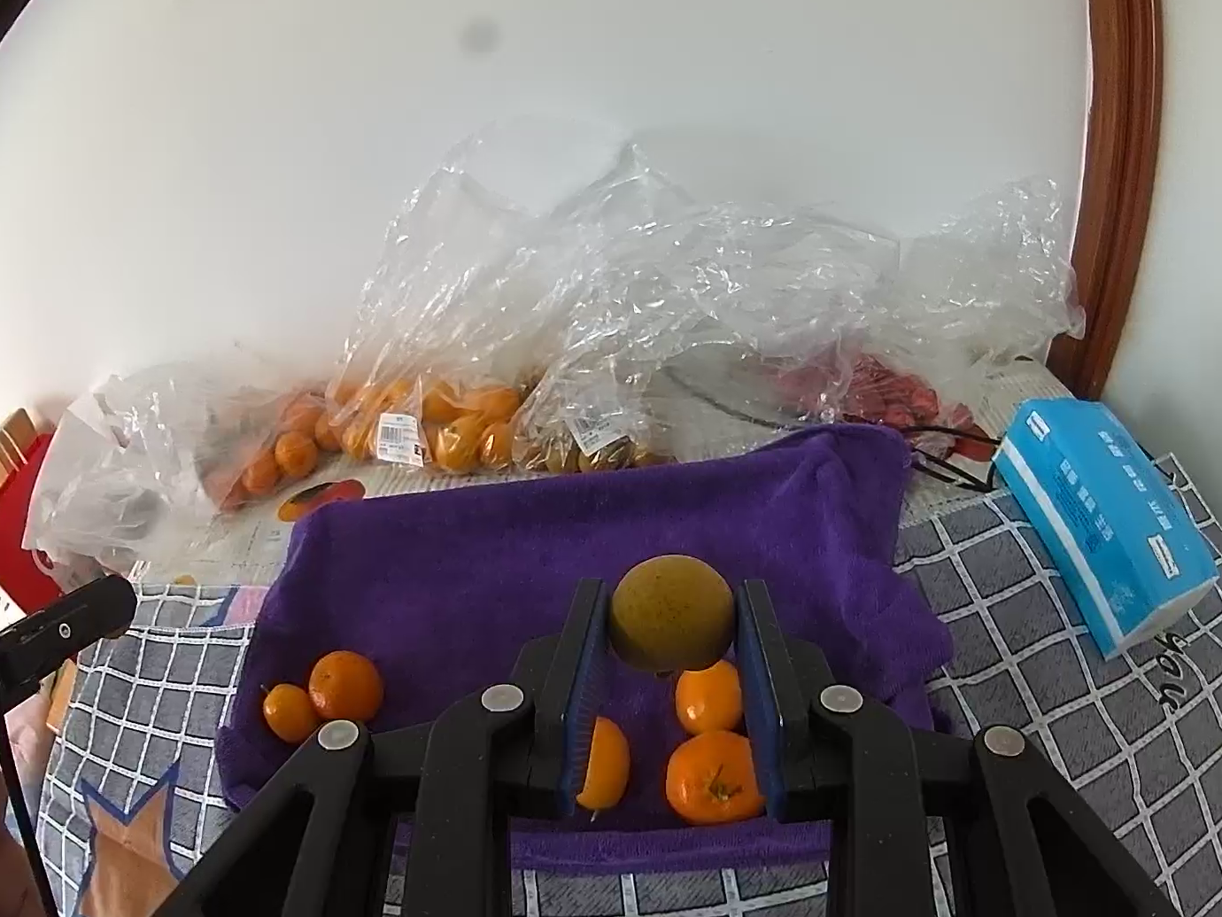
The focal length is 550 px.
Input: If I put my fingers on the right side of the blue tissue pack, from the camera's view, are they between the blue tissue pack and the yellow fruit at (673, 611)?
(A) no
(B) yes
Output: (A) no
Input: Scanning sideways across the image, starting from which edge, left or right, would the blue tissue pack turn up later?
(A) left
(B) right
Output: (A) left
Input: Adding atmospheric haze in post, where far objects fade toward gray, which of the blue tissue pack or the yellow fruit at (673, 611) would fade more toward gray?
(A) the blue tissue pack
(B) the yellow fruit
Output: (A) the blue tissue pack
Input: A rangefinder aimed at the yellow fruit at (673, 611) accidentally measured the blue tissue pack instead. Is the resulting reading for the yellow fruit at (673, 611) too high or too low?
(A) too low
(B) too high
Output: (B) too high
